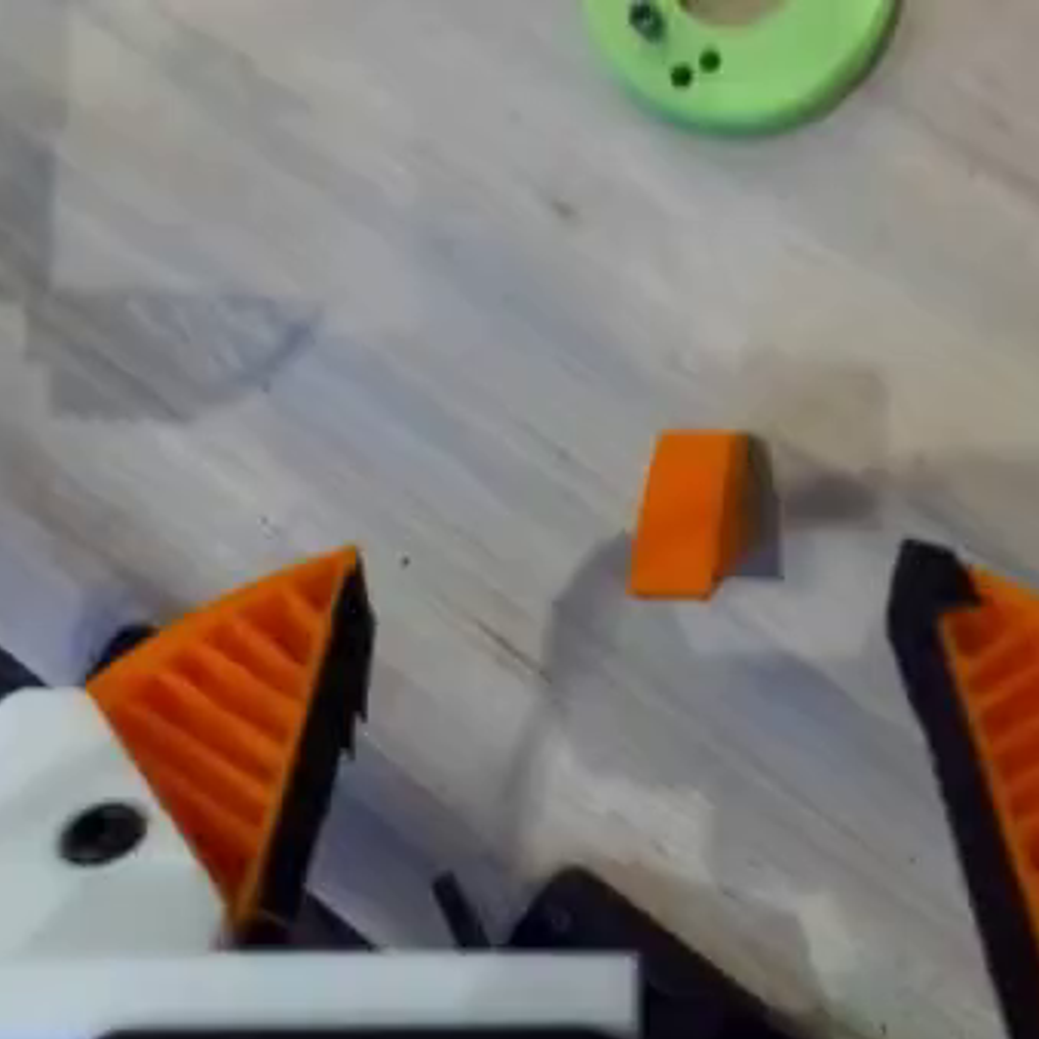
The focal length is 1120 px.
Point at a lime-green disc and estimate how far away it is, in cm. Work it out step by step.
Location: (746, 78)
Edge pixels: (611, 65), (868, 65)
Apparent size = 868 - 611 = 257 px
Actual size ≈ 7.1 cm
Distance from the camera = focal length × actual size / apparent size = 1120 × 7.1 / 257 = 30.9 cm
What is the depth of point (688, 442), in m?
0.317
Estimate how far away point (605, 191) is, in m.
0.339
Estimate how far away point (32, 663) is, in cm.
39.7
